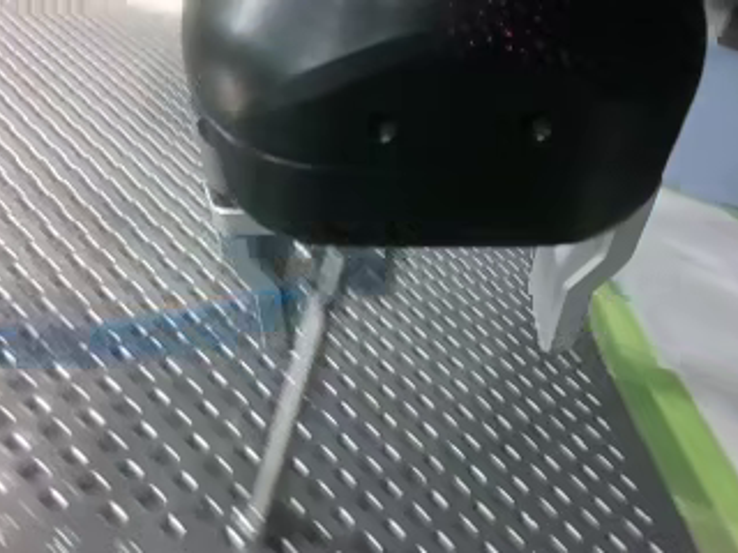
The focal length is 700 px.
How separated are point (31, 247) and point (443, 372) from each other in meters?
0.218

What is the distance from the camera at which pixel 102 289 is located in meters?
0.338

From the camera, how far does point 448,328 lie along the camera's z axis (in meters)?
0.407

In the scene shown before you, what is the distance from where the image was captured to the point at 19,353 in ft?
0.935

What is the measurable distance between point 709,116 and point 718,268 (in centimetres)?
43.5

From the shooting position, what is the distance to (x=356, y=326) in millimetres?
379

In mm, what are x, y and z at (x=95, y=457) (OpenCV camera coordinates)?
(-99, 66, 254)

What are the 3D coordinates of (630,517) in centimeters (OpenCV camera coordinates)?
(11.8, 10.9, 31.5)

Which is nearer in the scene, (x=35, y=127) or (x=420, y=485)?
(x=420, y=485)

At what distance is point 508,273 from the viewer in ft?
1.622

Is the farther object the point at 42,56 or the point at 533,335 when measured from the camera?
the point at 42,56

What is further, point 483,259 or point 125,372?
point 483,259

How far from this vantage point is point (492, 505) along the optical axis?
0.964 ft

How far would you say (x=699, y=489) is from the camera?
1.145 ft

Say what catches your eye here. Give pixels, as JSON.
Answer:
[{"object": "post", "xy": [289, 392]}]

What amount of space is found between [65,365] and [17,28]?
17.17 inches

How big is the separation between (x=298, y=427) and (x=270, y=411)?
1.4 centimetres

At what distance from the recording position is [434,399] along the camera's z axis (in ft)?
1.128
